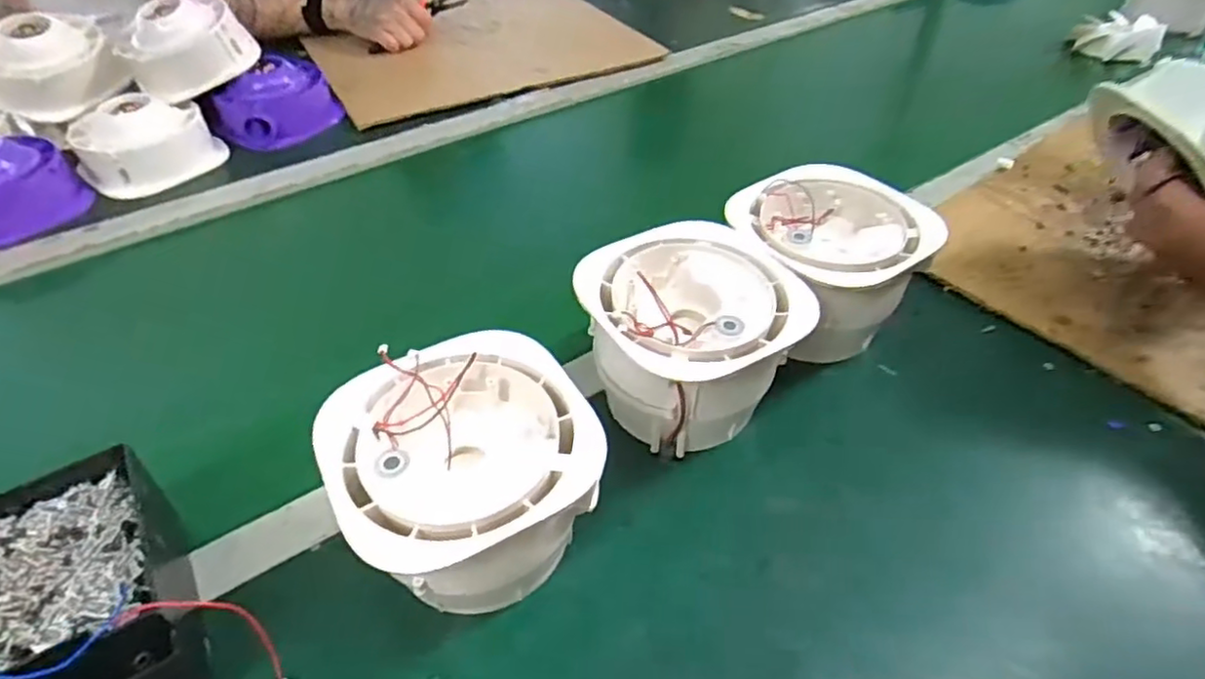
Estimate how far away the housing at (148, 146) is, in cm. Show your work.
Endpoints: (76, 170), (203, 115)
Physical span ≈ 15.3 cm
Span in the image = √((203 - 76)² + (170 - 115)²) = 138 px
Focal length ≈ 660 px
Depth = focal length · physical span / span in the image = 660 · 15.3 / 138 = 73.2 cm
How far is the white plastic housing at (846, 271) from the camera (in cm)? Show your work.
Endpoints: (780, 172), (863, 351)
Physical span ≈ 16.1 cm
Span in the image = √((863 - 780)² + (351 - 172)²) = 197 px
Depth = focal length · physical span / span in the image = 660 · 16.1 / 197 = 53.9 cm
